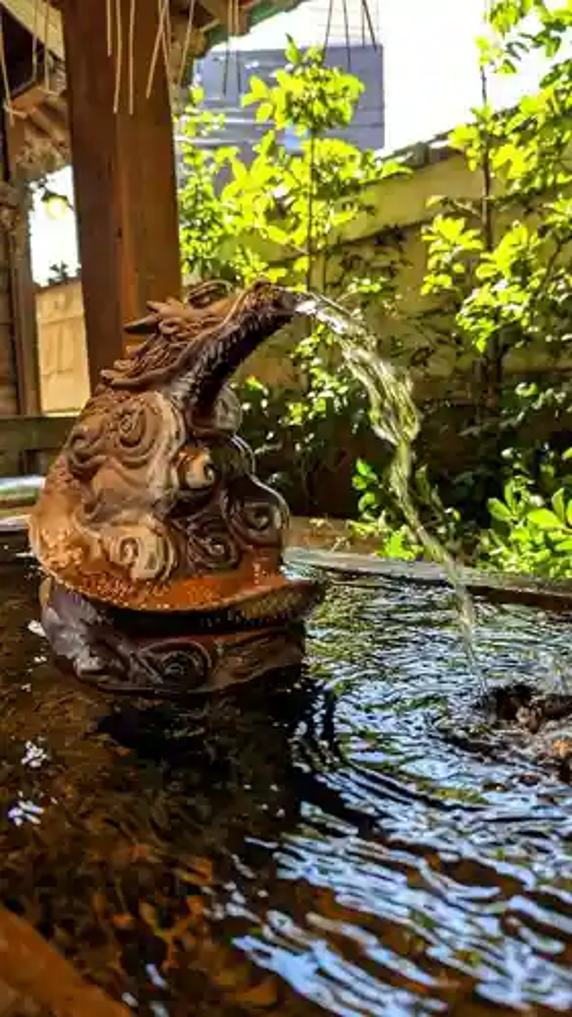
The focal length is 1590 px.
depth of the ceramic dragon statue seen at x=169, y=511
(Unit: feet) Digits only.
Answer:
5.1
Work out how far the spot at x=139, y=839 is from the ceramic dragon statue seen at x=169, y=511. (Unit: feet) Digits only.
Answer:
1.4
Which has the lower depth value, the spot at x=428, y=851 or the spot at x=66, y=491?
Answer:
spot at x=428, y=851
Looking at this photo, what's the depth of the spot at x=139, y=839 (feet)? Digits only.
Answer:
4.0
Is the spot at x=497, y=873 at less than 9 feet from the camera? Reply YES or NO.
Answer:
YES
